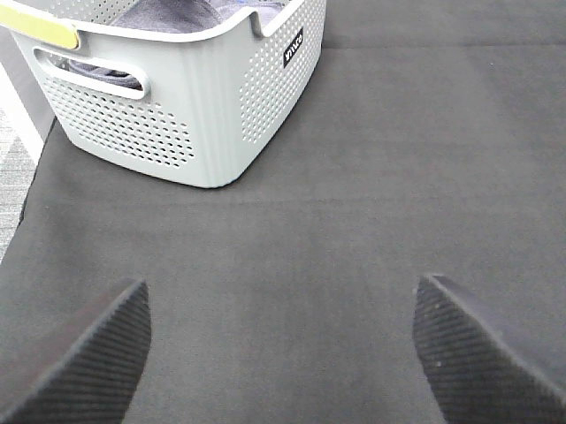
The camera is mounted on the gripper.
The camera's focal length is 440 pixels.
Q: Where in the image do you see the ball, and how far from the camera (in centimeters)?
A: not visible
